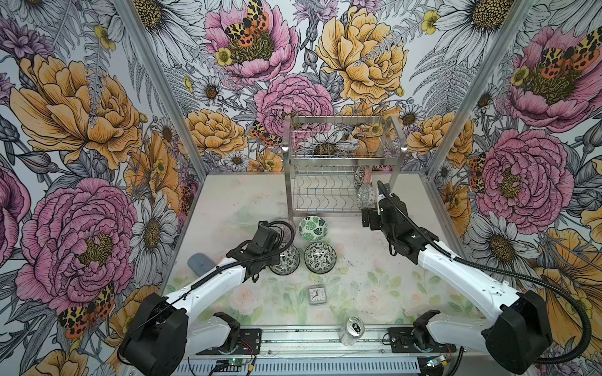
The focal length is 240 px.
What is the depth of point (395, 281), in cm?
88.5
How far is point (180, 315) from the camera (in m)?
0.421
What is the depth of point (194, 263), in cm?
89.4
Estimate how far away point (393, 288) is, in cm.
87.1
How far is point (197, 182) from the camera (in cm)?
121.4
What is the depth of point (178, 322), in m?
0.407
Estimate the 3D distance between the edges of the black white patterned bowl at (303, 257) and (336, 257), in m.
0.121
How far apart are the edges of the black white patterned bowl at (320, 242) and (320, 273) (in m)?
0.114
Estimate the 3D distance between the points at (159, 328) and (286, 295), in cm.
45.3
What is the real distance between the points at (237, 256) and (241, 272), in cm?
4.9
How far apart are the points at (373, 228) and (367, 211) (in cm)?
5.7
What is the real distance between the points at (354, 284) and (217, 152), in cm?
86.3
